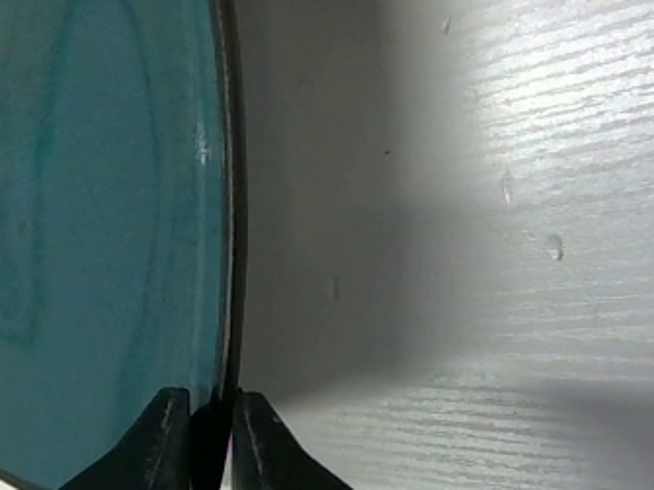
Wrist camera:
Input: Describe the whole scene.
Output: A glossy teal dish with a dark rim fills the left side of the view, and two dark gripper jaws meet its edge at the bottom. The rest is a pale, grained surface with a few small marks, soft shadows and a bright patch of reflected light.
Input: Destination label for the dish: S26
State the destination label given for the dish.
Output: The dish's destination label is S26.
Input: Tell me how far into the scene the spot at x=129, y=114 sits, measured from the camera. In centimeters, please.
Output: 16.6 cm
Input: Report the depth value at the point at x=63, y=149. In centimeters, please.
Output: 18.5 cm
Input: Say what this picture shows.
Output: A close-up shows dark gripper jaws at the dark rim of a glossy teal dish on a pale, grained surface.
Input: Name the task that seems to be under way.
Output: Gripping a dish by its rim
